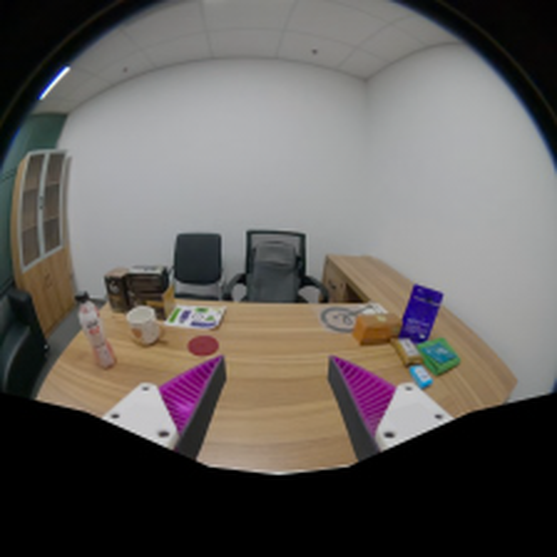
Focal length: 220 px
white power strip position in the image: not in the image
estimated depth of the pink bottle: 14.8 inches
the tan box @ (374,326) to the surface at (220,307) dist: 21.1 inches
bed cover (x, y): bed cover not visible
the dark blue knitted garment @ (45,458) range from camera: dark blue knitted garment not found
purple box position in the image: (421,312)
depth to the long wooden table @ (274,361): 21.3 inches
